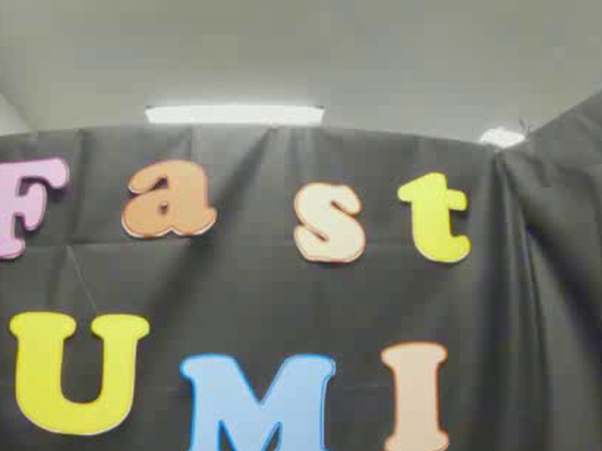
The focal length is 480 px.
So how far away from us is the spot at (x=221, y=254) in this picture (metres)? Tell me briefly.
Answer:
The camera is 1.16 meters from the spot at (x=221, y=254).
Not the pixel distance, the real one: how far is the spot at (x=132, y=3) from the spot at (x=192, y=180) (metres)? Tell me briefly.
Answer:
Estimated: 1.98 meters.
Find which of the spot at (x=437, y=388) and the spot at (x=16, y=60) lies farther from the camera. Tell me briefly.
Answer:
The spot at (x=16, y=60).
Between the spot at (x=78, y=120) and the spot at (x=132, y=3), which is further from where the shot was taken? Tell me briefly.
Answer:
The spot at (x=78, y=120) is the farther one.
